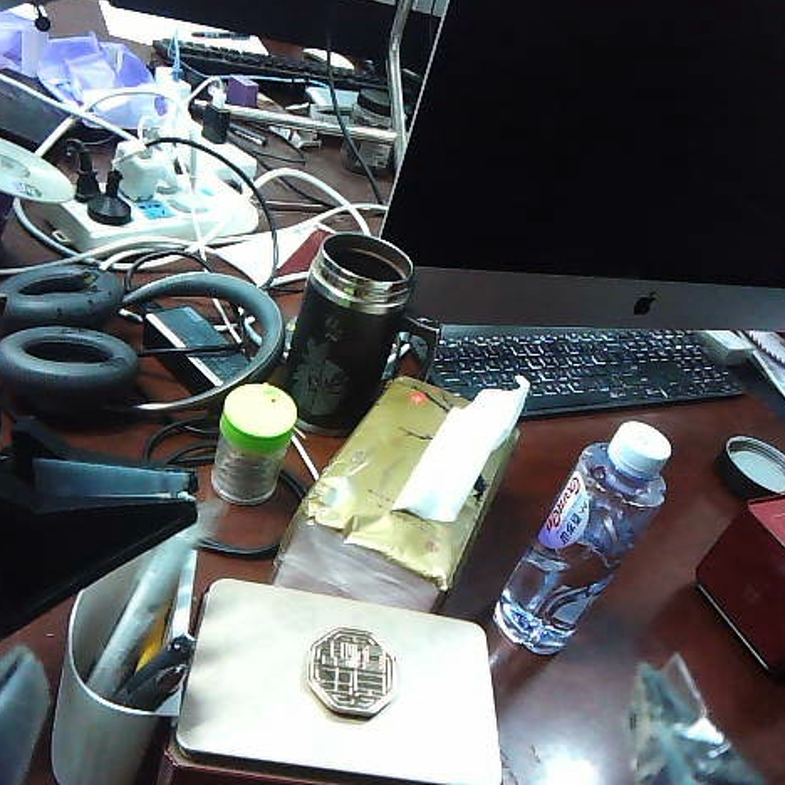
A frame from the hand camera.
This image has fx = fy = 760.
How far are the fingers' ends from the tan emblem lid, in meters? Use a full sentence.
Measured from the fingertips, the tan emblem lid is 0.297 meters away.
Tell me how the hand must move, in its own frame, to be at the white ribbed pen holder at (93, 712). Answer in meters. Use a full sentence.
It's 0.127 meters to the left, 0.213 meters down and 0.142 meters forward.
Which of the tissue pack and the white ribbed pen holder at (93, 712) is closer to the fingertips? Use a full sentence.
Looking at the white ribbed pen holder and the tissue pack, the one closer to the robot's fingers is the white ribbed pen holder.
